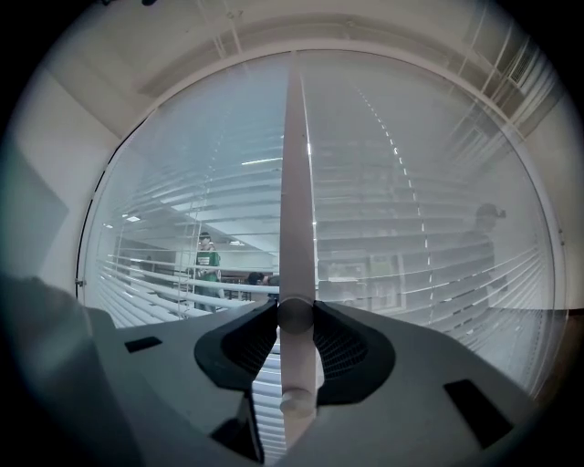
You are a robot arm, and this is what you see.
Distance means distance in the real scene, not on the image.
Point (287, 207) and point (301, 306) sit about 0.089 meters from each other.
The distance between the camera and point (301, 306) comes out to 0.109 meters.
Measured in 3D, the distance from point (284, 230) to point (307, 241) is 0.024 meters.
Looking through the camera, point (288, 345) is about 0.106 meters away.
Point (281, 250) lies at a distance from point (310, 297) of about 0.049 meters.
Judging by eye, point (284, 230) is 0.126 meters from the camera.
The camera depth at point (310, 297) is 0.112 meters.
